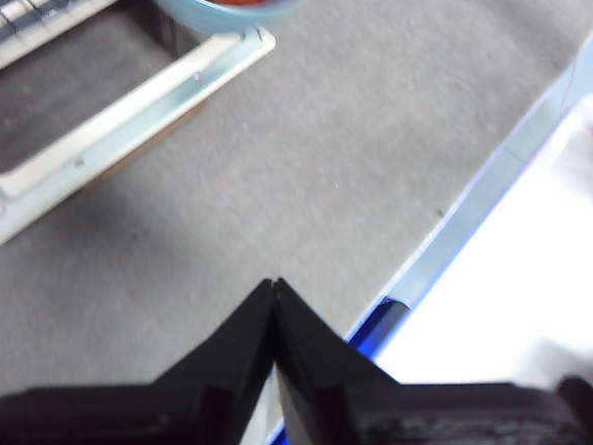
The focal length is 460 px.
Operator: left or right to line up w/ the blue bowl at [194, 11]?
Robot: Easy: left.
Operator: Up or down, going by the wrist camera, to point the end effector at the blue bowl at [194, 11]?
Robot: The gripper should go up.
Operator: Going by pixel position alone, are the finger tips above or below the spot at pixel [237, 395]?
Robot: In the photo, the finger tips are above the spot at pixel [237, 395].
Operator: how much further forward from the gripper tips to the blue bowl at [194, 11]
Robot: About 24.1 centimeters.
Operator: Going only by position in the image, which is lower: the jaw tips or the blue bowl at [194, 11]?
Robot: The jaw tips are lower in the image.
